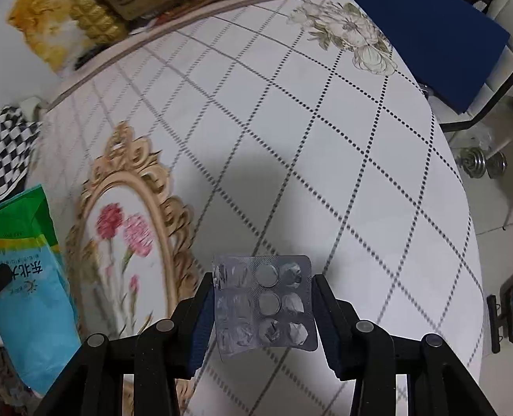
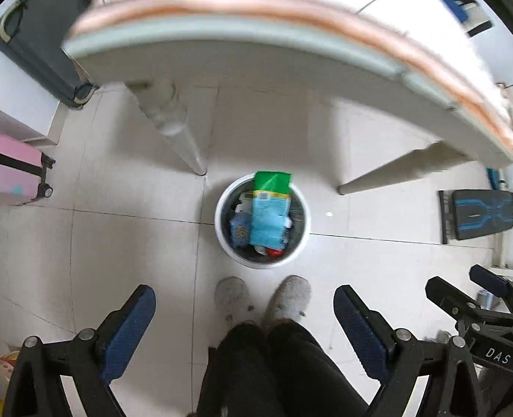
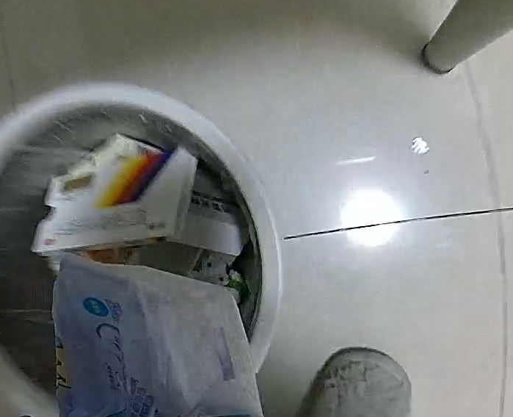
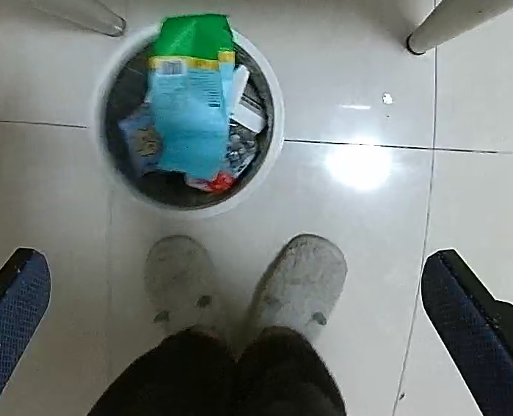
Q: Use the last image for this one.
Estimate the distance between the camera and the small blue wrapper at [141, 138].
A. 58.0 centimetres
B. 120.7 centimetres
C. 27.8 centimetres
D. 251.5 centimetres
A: A
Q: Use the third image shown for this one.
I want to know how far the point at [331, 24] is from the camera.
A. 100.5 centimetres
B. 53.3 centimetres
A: B
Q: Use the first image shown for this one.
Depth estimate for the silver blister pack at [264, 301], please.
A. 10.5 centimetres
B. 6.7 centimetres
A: A
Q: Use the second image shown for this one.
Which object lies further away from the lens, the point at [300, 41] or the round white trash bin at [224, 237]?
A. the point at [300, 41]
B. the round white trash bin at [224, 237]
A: B
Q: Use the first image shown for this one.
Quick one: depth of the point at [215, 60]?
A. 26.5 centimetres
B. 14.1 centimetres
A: A
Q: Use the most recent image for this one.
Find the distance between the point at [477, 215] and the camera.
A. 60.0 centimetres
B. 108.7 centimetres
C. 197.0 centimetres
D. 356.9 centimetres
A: A
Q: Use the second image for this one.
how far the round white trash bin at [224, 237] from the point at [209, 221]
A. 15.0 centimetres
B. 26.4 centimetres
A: B
